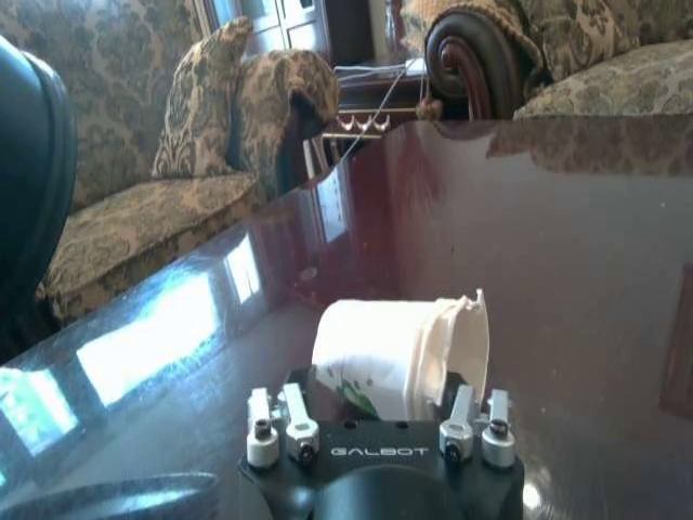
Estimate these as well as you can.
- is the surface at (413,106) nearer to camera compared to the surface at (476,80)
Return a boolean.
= false
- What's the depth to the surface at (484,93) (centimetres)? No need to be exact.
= 115
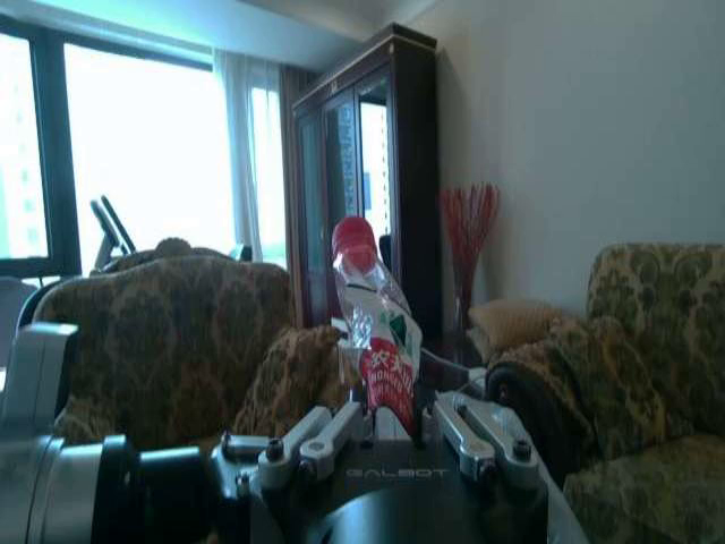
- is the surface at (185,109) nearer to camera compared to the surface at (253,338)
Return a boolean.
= false
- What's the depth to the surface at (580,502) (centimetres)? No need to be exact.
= 113
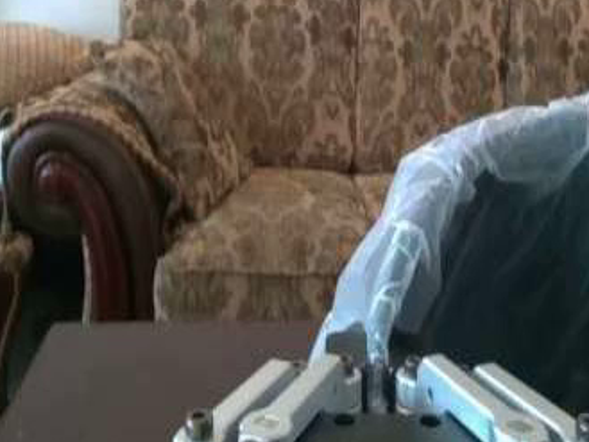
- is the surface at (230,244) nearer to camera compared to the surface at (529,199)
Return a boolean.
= false
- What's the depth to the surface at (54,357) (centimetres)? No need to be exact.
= 89
